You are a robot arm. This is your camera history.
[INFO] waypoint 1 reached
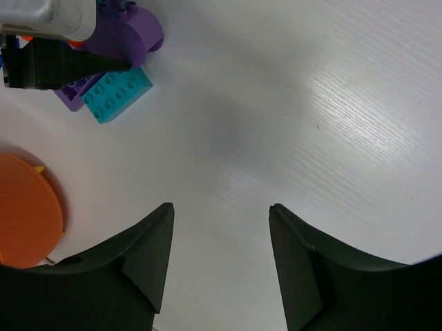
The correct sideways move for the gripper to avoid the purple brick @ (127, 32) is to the right.
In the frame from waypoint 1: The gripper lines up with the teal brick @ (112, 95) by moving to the left.
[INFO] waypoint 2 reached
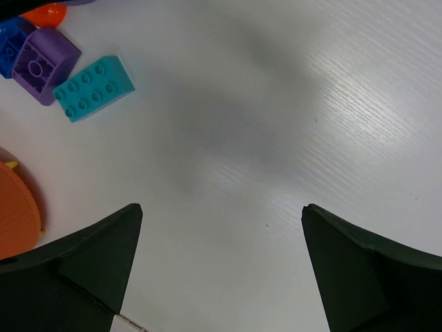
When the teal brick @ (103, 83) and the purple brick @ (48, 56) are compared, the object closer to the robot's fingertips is the teal brick.
